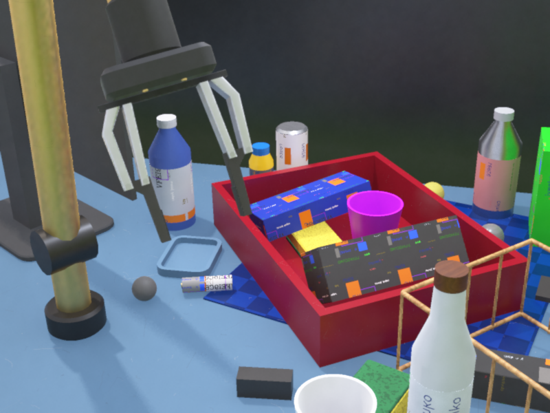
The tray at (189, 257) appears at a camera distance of 116.6 cm.
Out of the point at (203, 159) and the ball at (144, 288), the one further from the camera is the point at (203, 159).
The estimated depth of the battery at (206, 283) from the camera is 106.9 cm.
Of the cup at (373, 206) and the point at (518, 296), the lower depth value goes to the point at (518, 296).
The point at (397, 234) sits 101.9 cm from the camera.
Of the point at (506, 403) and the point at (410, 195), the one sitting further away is the point at (410, 195).
